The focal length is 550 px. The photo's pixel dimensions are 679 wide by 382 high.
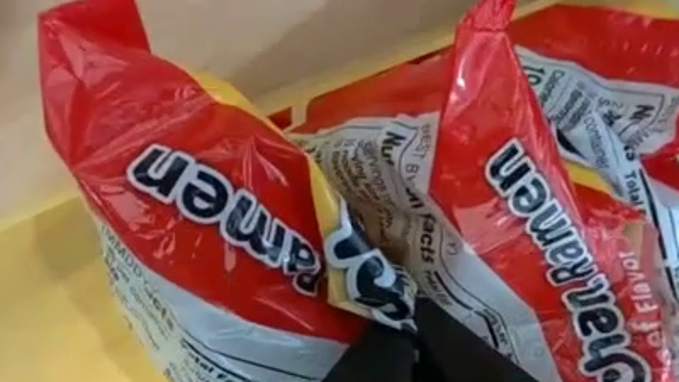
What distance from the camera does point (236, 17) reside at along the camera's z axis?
0.556 feet

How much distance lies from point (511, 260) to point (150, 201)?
6.2 centimetres

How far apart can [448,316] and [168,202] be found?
50mm

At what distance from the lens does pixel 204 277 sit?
9.2cm

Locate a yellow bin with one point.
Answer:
(9, 338)

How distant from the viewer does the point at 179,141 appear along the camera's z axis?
91mm

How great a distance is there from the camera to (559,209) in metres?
0.094

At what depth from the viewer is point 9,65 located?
0.156m

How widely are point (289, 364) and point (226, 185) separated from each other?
3.3 centimetres

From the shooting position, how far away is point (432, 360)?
79 millimetres

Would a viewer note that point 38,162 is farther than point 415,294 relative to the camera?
Yes

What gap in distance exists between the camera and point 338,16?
0.581ft

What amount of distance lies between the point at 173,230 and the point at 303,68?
100mm

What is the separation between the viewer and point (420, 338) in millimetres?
86

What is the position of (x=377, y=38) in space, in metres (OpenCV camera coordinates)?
(0.013, -0.050, 0.183)

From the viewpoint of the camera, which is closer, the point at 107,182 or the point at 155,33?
the point at 107,182

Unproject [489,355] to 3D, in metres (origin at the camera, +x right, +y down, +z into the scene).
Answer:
(0.021, 0.024, 0.077)
